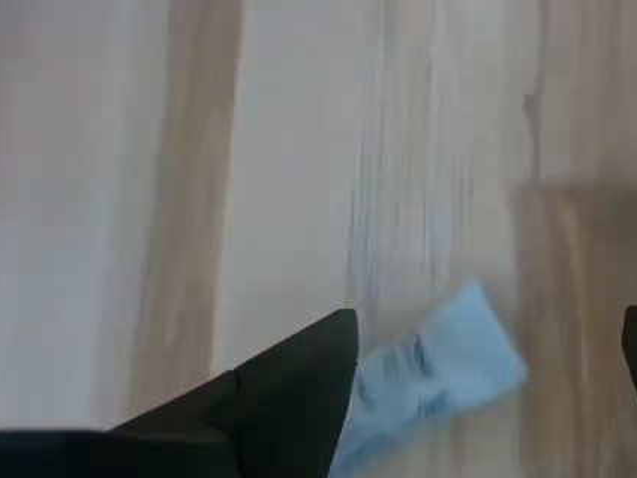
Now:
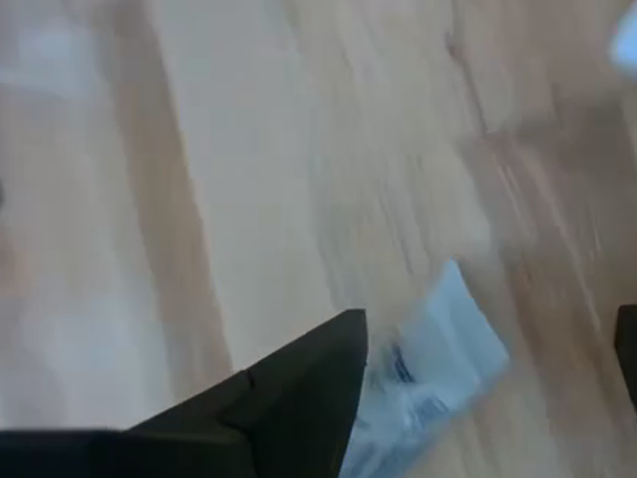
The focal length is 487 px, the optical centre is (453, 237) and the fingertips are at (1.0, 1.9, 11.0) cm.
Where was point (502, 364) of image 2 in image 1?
[518, 379]
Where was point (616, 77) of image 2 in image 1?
out of view
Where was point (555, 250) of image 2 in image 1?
[567, 295]
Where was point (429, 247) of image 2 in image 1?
[456, 264]
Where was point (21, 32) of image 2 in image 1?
out of view
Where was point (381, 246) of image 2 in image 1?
[411, 251]
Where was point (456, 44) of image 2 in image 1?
[533, 101]
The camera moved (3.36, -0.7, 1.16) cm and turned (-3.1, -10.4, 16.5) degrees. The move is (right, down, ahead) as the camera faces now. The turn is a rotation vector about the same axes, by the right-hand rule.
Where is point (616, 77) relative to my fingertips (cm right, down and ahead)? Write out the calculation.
In image 1: out of view, so can't triangulate
Depth by eye ~ 10.8 cm
Right of the camera = (x - centre x) * depth / focal length = (616 - 453) * 10.8 / 487 = 3.6 cm
Down from the camera = (y - centre y) * depth / focal length = (77 - 237) * 10.8 / 487 = -3.5 cm
Offset = (right, down, depth) - fingertips = (3.6, -3.5, 10.8) - (1.0, 1.9, 11.0) = (2.6, -5.4, -0.2) cm
If I closed now, would that point be between the fingertips? no
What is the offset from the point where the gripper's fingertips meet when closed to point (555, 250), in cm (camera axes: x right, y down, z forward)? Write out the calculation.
In image 1: (567, 295)
Lens distortion: small
With the camera's turn undone = (567, 295) rotated by (3.1, 10.4, -16.5) degrees = (673, 222)
Shift in x = 673 - 555 = 118 px
Pixels from centre = 673 - 453 = 220 px
Depth = (focal length * move right - pixels from centre * move ahead) / shift = (487 * 3.36 - 220 * 1.16) / 118 = (1636.32 - 255.2) / 118 = 1381.12 / 118 = 11.7 cm
Right of the camera = (x - centre x) * depth / focal length = (555 - 453) * 11.7 / 487 = 2.5 cm
Down from the camera = (y - centre y) * depth / focal length = (250 - 237) * 11.7 / 487 = 0.3 cm
Offset = (right, down, depth) - fingertips = (2.5, 0.3, 11.7) - (1.0, 1.9, 11.0) = (1.5, -1.6, 0.7) cm
If I closed now, would that point be between the fingertips? maybe
